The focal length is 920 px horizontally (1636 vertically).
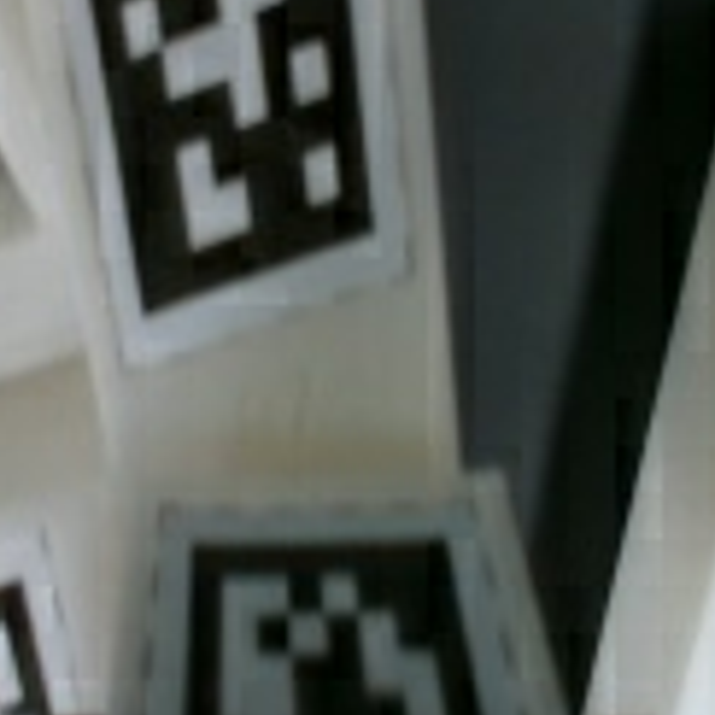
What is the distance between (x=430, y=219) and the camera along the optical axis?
9.8 cm

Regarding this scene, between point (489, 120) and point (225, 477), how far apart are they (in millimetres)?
96

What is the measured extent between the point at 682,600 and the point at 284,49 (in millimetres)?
125

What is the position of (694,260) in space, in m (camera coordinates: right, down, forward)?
(0.066, -0.011, 0.192)

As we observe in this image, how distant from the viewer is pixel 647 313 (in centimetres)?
19.8

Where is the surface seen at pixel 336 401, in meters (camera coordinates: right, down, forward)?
(-0.002, 0.003, 0.101)

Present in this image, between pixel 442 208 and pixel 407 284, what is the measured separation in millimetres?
89

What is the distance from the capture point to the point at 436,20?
0.176m

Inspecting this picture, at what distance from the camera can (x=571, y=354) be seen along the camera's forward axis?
19.8cm

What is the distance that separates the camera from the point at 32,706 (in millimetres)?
107

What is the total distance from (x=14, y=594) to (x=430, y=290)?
0.051 m

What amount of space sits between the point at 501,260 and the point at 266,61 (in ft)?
0.347

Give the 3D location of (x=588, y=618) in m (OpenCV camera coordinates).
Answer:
(0.051, 0.033, 0.217)

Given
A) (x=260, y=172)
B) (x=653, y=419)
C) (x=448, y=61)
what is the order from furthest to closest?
(x=653, y=419) > (x=448, y=61) > (x=260, y=172)

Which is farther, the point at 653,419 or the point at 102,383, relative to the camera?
the point at 653,419

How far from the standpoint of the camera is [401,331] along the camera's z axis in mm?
100

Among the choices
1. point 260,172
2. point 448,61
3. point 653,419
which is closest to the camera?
point 260,172

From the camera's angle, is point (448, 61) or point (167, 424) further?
point (448, 61)

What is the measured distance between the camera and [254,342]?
99 mm

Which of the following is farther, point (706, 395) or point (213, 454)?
point (706, 395)

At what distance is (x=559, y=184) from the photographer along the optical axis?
0.188 m

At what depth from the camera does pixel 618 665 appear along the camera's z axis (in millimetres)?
210
